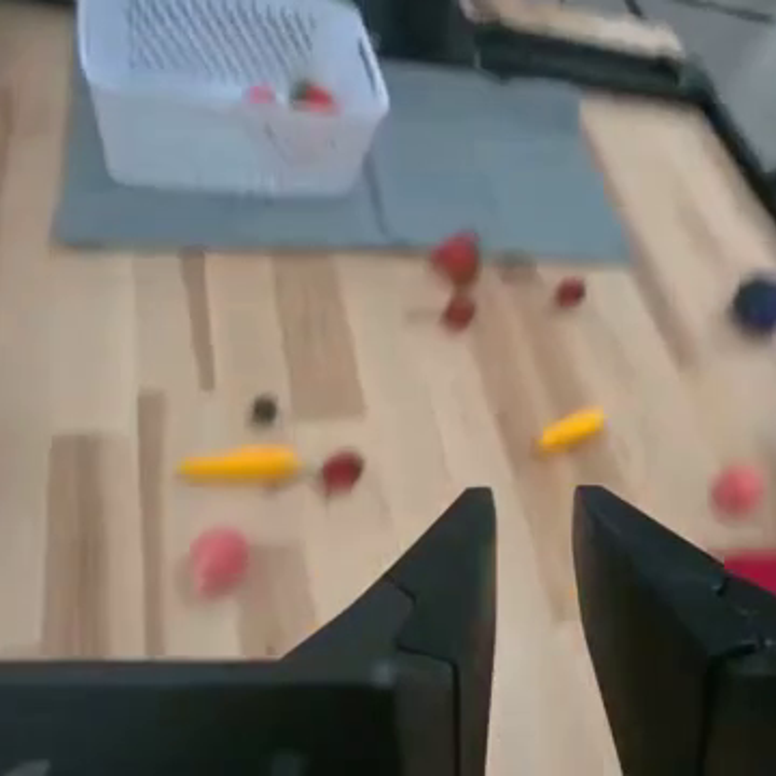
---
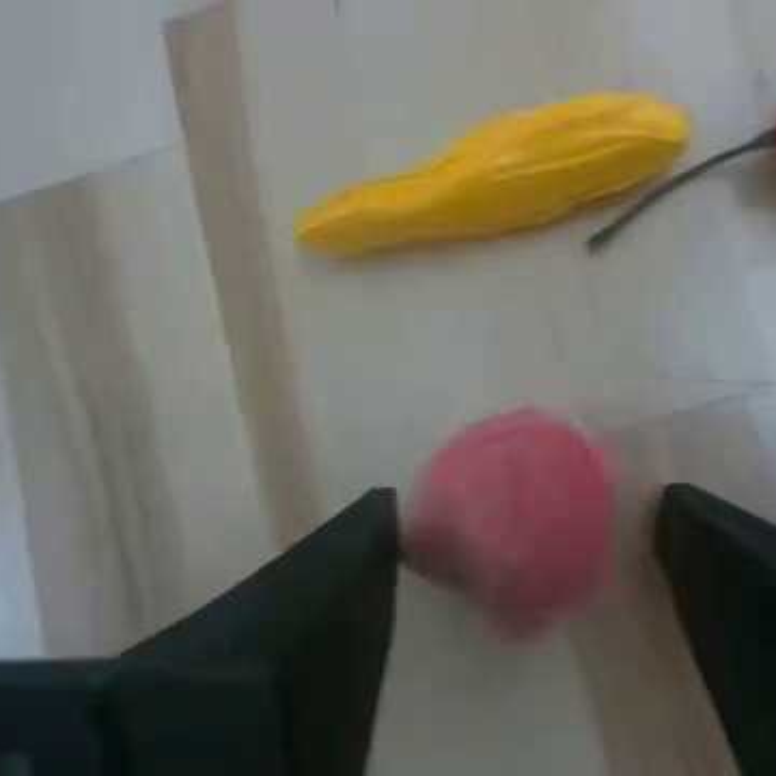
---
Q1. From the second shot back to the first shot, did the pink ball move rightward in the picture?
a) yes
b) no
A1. b) no

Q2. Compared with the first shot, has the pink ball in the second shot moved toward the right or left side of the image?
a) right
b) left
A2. a) right

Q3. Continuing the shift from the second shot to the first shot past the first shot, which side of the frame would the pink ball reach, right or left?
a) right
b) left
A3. b) left

